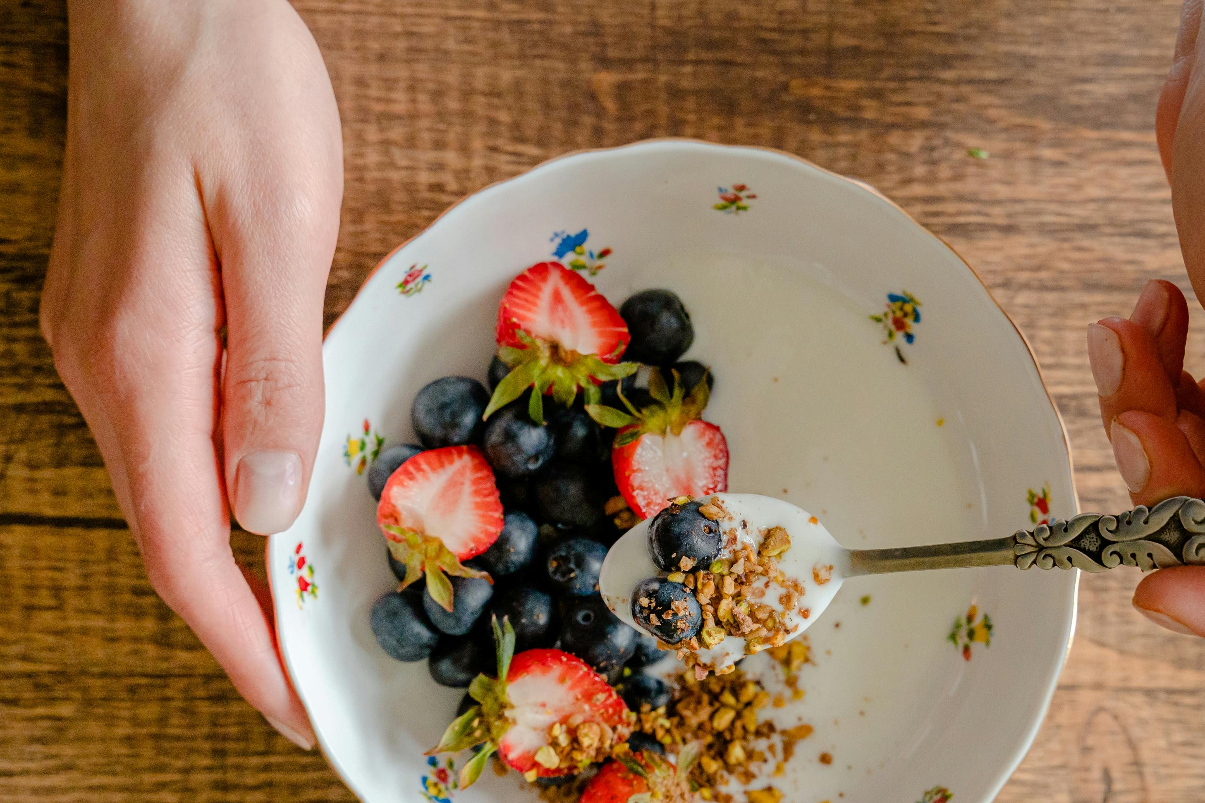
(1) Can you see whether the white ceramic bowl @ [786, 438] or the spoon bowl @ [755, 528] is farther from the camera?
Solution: the white ceramic bowl
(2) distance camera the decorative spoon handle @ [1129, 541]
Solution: 9.7 in
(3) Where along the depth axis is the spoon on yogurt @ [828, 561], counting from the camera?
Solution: 11.7 in
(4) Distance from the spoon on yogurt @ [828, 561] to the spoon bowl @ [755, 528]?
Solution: 0.8 in
